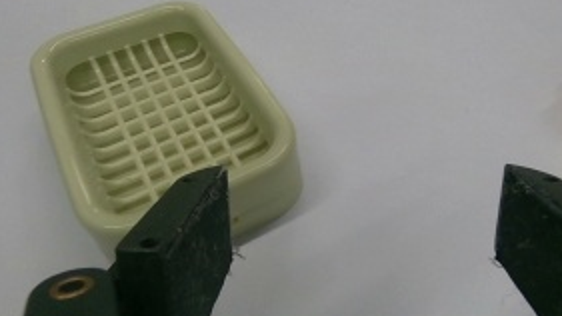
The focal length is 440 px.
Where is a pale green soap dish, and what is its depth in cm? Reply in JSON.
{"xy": [159, 105], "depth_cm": 19.9}
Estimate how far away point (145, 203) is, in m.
0.170
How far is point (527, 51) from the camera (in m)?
0.251
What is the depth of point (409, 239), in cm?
17.8
